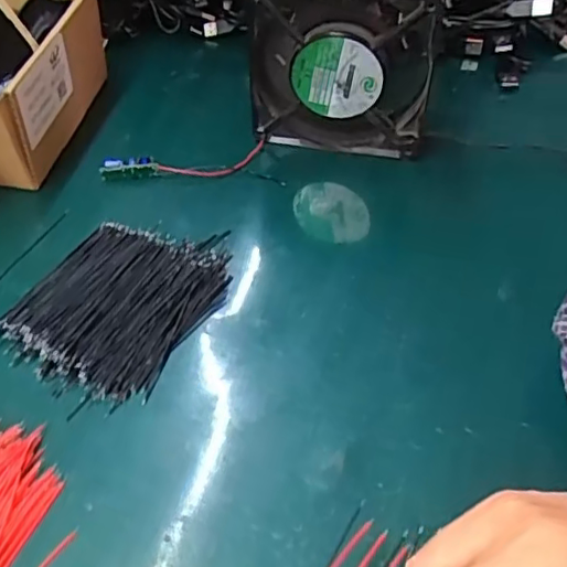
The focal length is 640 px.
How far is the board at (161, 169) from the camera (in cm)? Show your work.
Opposite edges: (100, 173), (262, 151)
Physical size ≈ 12.1 cm
Apparent size = √((262 − 100)² + (173 − 151)²) = 163 px
Depth = focal length × physical size ÷ apparent size = 640 × 12.1 ÷ 163 = 47.5 cm
